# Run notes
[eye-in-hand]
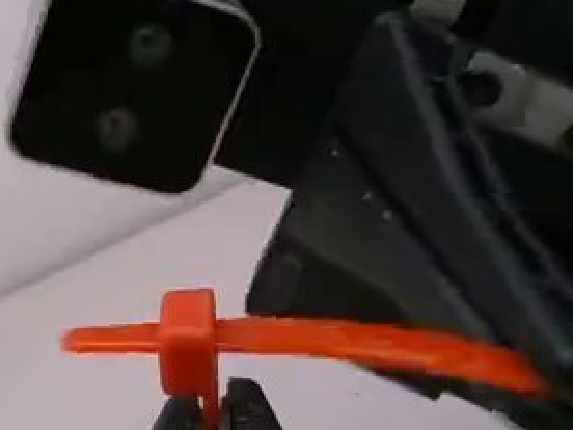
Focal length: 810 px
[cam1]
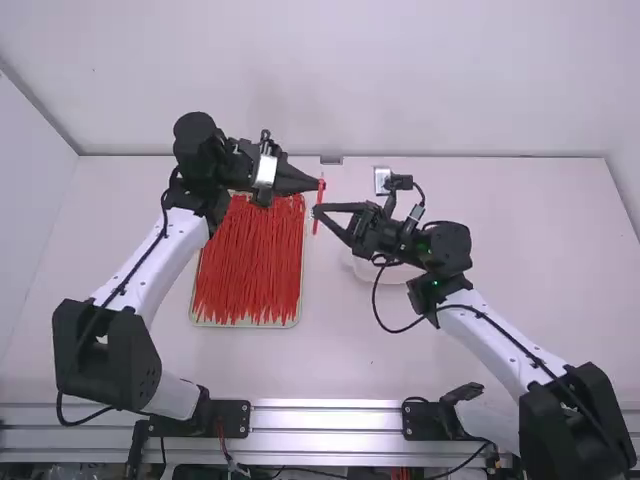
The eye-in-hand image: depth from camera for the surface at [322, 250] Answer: 5.5 in
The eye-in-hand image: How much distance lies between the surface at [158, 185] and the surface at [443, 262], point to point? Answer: 2.7 in
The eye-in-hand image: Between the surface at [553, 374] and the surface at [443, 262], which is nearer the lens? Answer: the surface at [553, 374]
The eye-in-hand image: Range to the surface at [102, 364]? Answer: 32.1 in
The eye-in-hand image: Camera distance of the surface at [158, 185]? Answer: 6.2 in
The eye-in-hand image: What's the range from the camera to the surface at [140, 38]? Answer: 5.7 in
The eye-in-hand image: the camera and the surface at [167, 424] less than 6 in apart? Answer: yes
